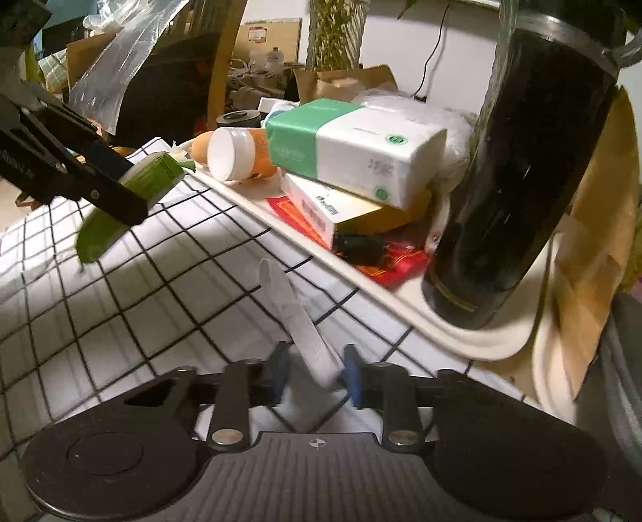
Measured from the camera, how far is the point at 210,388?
84 mm

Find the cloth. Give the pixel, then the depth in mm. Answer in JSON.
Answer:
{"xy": [120, 289], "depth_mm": 188}

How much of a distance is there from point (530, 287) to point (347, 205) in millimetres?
173

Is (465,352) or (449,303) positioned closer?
(465,352)

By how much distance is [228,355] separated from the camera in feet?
0.539

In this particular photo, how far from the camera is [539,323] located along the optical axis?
18.6 cm

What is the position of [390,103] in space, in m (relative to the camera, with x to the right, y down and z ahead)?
(0.083, -0.202, 0.296)

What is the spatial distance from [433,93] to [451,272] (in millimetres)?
790

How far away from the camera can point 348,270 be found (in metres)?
0.207

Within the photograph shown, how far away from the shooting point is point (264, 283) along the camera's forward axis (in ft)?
0.619

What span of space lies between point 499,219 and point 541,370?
4.21 inches

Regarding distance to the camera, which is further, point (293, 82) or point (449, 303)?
point (293, 82)

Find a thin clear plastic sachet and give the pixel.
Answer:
(297,317)

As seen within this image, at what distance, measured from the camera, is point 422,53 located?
2.156 feet

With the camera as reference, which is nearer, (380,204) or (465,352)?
(465,352)

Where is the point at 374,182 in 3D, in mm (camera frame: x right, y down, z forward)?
(41, -69, 206)

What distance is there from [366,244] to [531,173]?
0.124m

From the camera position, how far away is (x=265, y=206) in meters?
0.267

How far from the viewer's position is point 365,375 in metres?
0.099
